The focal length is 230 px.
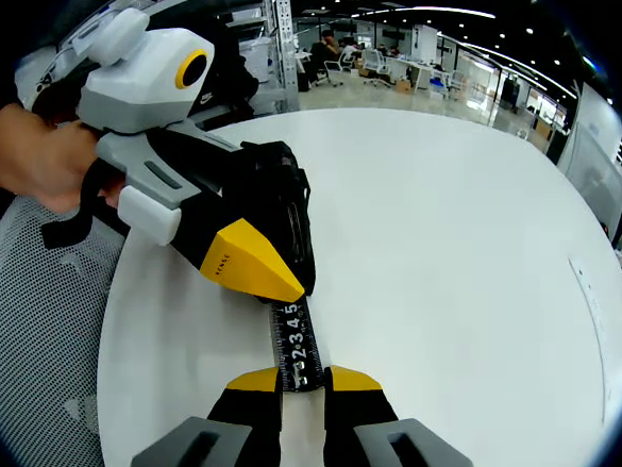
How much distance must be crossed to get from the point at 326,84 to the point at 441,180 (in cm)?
386.7

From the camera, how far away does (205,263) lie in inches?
3.84

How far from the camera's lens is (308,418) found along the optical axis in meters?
0.098

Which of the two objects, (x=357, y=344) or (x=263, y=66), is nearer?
(x=357, y=344)

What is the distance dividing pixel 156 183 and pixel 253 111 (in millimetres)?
971

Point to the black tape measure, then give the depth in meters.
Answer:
(278,198), 0.127 meters

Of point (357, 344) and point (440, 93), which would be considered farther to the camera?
point (440, 93)

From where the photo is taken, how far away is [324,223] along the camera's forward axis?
0.190 metres

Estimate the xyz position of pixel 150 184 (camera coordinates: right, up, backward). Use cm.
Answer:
(-7.7, 2.6, -8.7)

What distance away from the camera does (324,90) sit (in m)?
2.934

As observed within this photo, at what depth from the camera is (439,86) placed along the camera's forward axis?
3045 mm

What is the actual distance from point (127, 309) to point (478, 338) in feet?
0.964

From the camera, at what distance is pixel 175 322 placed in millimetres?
139

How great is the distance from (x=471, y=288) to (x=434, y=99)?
13.694 feet

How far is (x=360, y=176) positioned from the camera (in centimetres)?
23.1

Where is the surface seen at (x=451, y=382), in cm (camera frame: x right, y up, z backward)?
(9.3, -9.3, -10.1)

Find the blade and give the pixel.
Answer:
[297,342]

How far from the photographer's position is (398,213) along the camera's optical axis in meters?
0.193

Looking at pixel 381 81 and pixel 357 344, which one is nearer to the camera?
pixel 357 344
